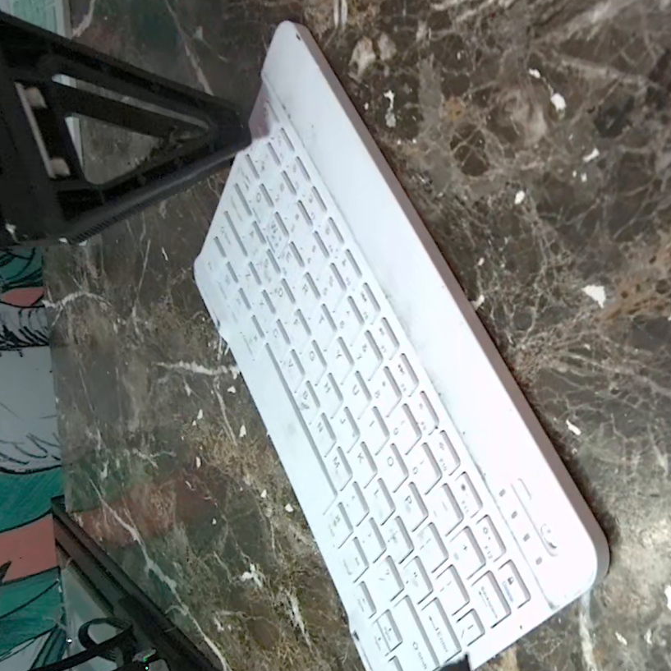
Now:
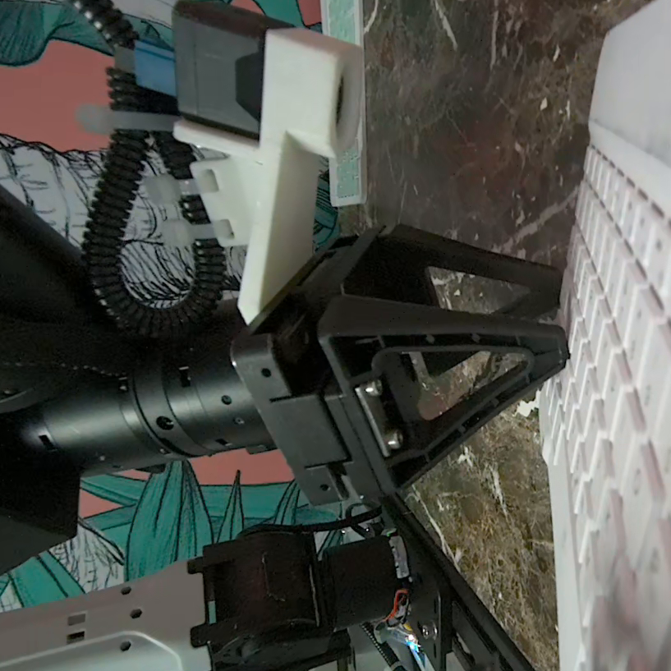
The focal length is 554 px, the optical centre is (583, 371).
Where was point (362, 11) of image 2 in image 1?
[68, 8]
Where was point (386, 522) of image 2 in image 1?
[141, 643]
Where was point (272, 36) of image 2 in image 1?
moved
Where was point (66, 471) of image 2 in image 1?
out of view
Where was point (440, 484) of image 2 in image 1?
[217, 601]
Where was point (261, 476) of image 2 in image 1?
out of view
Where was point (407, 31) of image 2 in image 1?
[144, 63]
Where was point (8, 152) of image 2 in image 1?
out of view
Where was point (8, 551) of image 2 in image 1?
out of view
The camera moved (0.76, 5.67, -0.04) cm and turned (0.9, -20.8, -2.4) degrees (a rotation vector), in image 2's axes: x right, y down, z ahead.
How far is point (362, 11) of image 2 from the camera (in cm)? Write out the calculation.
Same point in image 1: (68, 8)
Lens distortion: small, but non-square pixels can throw off triangulation
Depth by eye ≈ 49.1 cm
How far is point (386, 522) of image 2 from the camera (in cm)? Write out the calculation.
Same point in image 1: (141, 643)
Lens distortion: small, but non-square pixels can throw off triangulation
Depth by eye ≈ 50.6 cm
